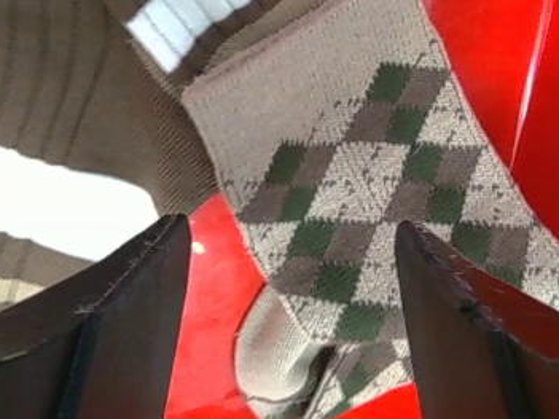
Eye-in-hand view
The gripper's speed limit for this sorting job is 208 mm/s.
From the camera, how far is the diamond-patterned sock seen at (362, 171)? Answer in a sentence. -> By my estimate, the diamond-patterned sock seen at (362, 171) is 17.4 centimetres from the camera.
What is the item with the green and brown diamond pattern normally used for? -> Keeping a foot warm and covered
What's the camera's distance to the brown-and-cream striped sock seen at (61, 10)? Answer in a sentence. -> In this image, the depth of the brown-and-cream striped sock seen at (61, 10) is roughly 14.2 centimetres.
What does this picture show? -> It shows a dark two-fingered gripper over striped and diamond-patterned socks on a red surface.
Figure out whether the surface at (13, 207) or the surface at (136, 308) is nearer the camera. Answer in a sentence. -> Of the two, the surface at (136, 308) and the surface at (13, 207), the one nearest the camera is the surface at (136, 308).
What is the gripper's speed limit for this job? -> The speed limit is 208 mm/s.
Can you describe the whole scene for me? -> Patterned knitted socks lie on a shiny red surface, some with green and brown diamonds on beige and others with brown and pale stripes. Two dark gripper fingers reach in from the lower left and lower right, close to the fabric.
